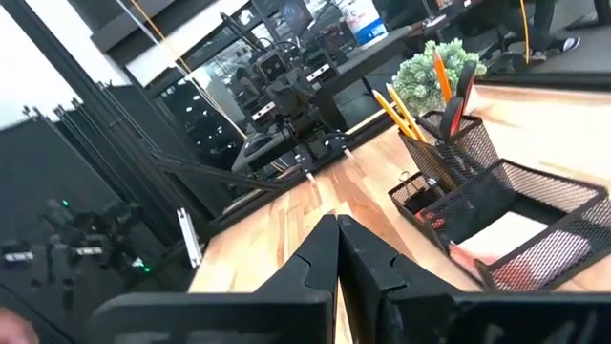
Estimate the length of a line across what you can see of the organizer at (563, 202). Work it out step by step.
Real span ~ 12.4 cm
Opposite edges: (485, 169), (556, 286)
Span in the image = sqrt((556 - 485)**2 + (286 - 169)**2) = 137 px
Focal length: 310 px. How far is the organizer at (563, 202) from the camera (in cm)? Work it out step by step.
Depth = focal length * real span / span in the image = 310 * 12.4 / 137 = 28.1 cm
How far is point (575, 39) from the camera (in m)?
2.524
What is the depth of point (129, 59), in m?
3.156
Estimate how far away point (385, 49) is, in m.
1.064
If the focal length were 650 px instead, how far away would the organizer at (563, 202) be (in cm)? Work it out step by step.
Depth = focal length * real span / span in the image = 650 * 12.4 / 137 = 58.8 cm
